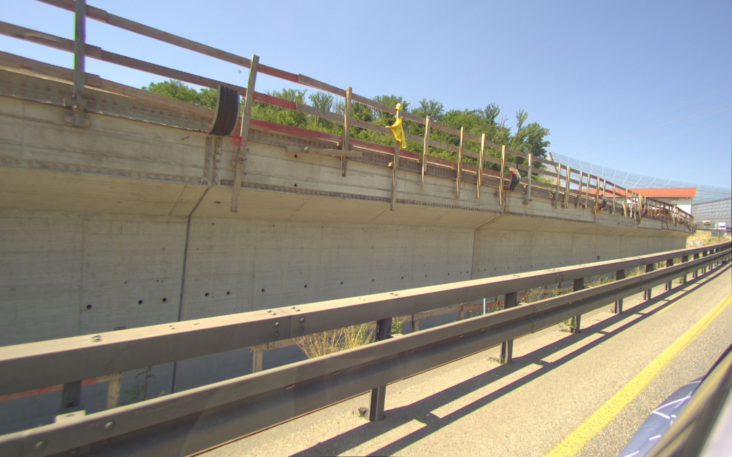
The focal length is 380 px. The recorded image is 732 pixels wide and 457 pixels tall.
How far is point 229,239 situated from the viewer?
25.5ft

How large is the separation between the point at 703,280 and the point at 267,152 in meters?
12.6

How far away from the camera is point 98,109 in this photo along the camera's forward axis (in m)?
5.41

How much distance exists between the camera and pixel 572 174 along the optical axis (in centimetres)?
1657

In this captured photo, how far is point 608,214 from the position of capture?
21.0 meters

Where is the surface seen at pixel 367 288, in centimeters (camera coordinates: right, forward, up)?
(18, 1040, -169)

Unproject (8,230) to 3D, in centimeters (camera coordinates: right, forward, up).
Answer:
(-523, 560, -9)

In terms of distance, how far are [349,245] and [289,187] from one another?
2.94 m

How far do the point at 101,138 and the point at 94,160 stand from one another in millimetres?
317

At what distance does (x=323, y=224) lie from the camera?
30.7ft

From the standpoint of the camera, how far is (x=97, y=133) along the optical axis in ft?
17.8

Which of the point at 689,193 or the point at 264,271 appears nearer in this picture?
the point at 264,271

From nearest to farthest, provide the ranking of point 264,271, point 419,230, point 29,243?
point 29,243
point 264,271
point 419,230

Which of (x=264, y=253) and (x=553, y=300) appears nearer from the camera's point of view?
(x=264, y=253)

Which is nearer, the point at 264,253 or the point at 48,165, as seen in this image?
the point at 48,165

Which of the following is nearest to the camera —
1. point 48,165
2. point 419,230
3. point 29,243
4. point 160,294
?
point 48,165

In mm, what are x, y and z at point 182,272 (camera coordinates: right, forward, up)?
(-3398, 7212, -891)

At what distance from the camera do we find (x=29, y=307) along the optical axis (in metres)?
5.76

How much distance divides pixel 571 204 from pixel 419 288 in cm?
987

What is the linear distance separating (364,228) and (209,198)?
443cm

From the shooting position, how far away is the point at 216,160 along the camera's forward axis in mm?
6543

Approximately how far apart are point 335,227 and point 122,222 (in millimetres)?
4638

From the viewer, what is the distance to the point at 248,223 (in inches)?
317
